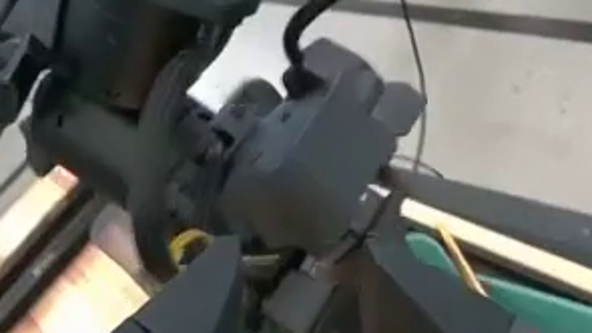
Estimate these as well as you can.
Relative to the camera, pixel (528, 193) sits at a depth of 143.5 cm.
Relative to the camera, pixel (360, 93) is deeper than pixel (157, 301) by 15.8 cm.
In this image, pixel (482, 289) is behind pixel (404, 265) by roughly 27.9 cm.
